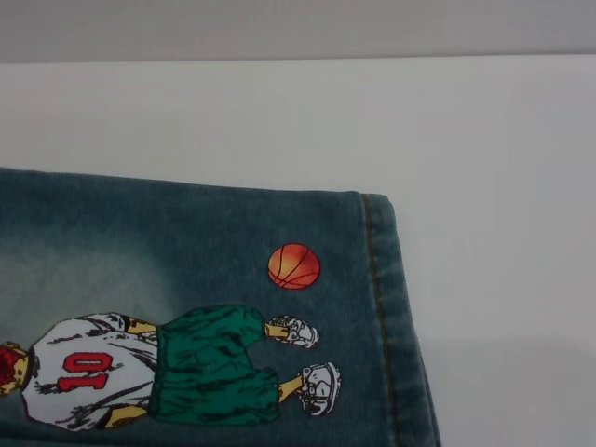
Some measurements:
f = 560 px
Prompt: What's the camera's distance to the denim at pixel (147, 250)? I need it in mm.
Response: ~294 mm.

Prompt: How wide does the ball at pixel (294, 269) measure? I need it in mm.
Response: ~27 mm.

Prompt: How far is the denim at pixel (147, 250) away from the ball at pixel (294, 269)? I need it in mm.
Response: ~77 mm.

